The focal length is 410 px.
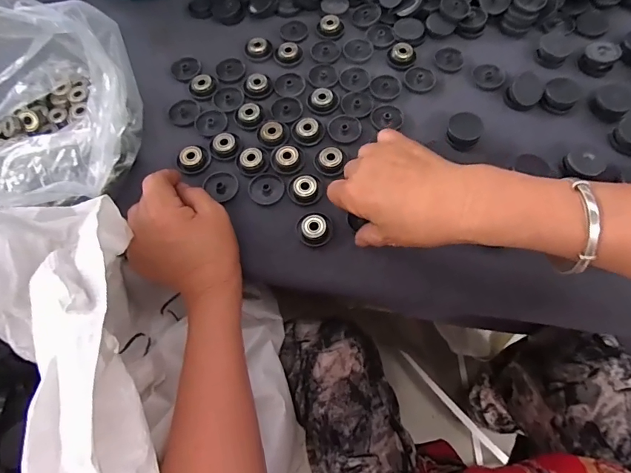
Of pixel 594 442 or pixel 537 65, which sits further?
pixel 537 65

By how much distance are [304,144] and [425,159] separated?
0.153 metres

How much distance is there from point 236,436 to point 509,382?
347 millimetres

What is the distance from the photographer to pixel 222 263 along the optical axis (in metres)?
0.332

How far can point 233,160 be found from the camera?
409 millimetres

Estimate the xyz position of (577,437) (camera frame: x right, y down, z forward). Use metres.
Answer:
(0.249, 0.192, 0.395)

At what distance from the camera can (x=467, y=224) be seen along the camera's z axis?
264 millimetres

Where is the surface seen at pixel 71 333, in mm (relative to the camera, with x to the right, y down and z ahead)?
(-126, 50, 214)

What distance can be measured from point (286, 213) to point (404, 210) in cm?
13.7

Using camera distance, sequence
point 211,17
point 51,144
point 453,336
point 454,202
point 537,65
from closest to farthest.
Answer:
1. point 454,202
2. point 51,144
3. point 537,65
4. point 211,17
5. point 453,336

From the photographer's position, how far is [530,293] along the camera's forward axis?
367 mm

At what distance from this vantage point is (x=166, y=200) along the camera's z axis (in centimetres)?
32.9

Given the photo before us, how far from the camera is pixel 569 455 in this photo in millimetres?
404

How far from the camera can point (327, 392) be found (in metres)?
0.367

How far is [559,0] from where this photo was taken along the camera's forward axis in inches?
18.28

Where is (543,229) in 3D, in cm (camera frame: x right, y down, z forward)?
(13.9, -0.4, 25.1)

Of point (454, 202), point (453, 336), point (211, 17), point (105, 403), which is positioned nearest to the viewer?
point (105, 403)

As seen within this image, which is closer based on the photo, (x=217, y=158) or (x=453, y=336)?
(x=217, y=158)

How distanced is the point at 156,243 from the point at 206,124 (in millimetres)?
162

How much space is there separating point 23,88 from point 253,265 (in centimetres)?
32.1

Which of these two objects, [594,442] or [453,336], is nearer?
[594,442]

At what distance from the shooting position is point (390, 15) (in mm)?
478

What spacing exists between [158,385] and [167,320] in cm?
7.2
